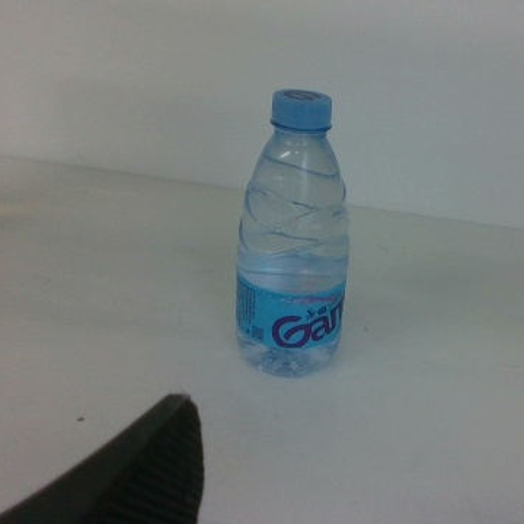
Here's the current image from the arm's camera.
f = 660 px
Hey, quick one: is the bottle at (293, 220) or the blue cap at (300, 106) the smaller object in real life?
blue cap

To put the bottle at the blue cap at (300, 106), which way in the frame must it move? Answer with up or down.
up

